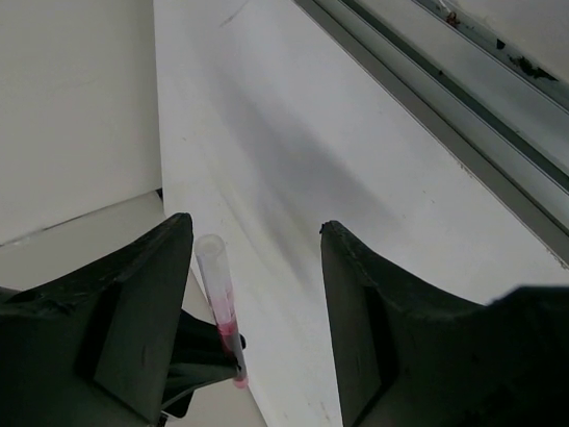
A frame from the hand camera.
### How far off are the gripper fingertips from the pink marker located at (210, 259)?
Around 2.1 cm to the pink marker located at (210, 259).

